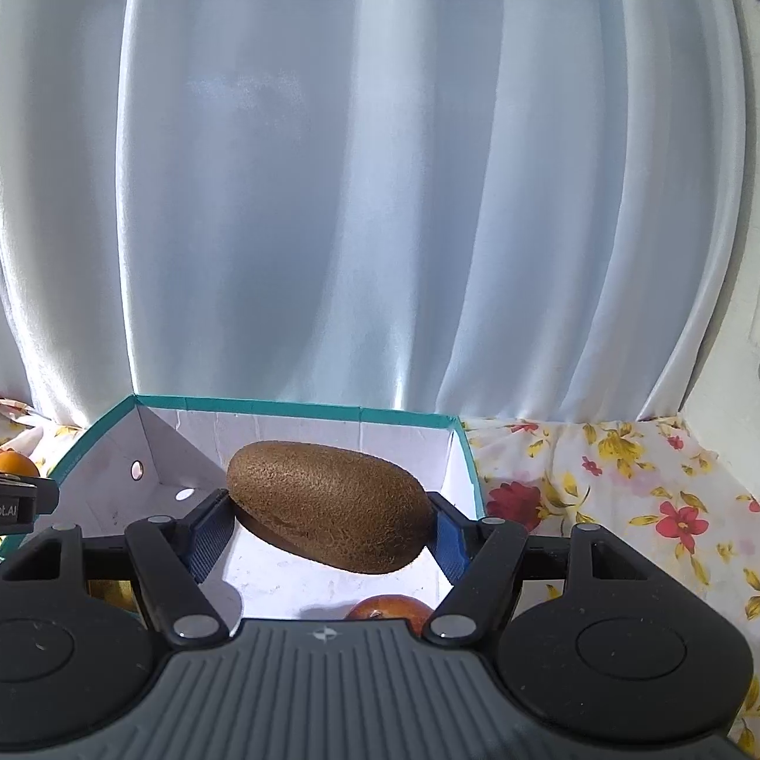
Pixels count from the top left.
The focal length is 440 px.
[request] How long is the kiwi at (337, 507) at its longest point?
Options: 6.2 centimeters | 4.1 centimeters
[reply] 6.2 centimeters
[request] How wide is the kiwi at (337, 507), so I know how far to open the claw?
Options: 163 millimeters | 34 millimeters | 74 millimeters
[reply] 34 millimeters
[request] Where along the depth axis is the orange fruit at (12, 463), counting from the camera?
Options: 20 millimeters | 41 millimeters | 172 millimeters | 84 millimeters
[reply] 172 millimeters
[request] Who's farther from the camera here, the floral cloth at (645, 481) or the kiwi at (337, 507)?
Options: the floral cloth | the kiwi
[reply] the floral cloth
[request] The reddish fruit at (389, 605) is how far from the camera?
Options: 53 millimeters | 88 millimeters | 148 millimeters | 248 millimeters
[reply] 248 millimeters
